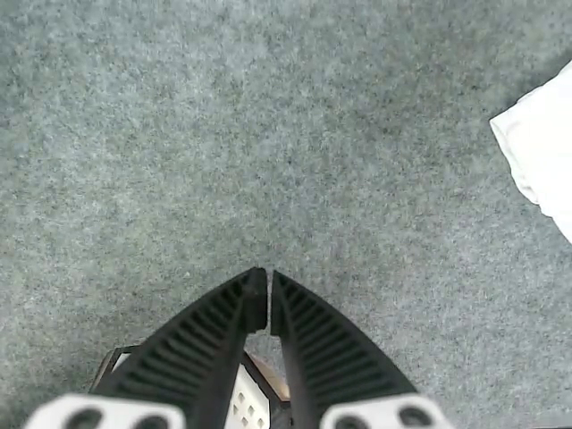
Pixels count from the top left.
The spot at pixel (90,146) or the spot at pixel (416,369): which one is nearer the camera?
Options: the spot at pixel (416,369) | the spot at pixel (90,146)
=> the spot at pixel (90,146)
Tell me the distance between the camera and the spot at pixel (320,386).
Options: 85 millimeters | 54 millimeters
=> 85 millimeters
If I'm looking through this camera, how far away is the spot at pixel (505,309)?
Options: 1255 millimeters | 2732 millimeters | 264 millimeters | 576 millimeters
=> 264 millimeters
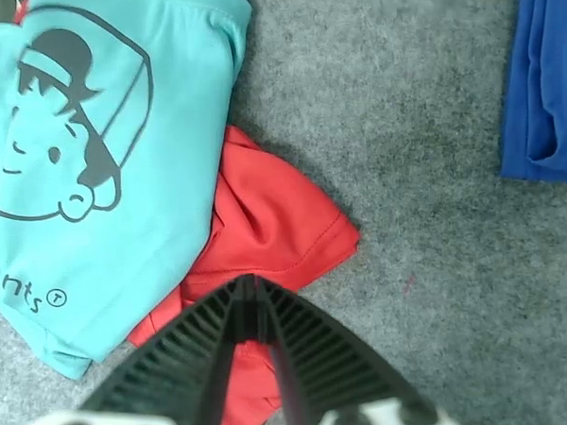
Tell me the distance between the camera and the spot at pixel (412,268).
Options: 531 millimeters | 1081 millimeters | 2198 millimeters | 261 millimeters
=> 261 millimeters
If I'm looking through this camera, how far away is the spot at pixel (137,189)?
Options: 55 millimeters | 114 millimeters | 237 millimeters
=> 237 millimeters
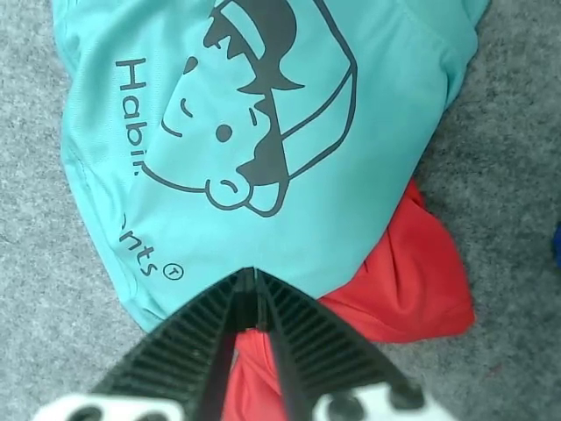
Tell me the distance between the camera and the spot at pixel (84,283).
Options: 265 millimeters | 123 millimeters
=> 265 millimeters
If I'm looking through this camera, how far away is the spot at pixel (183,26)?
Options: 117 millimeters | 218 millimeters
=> 218 millimeters
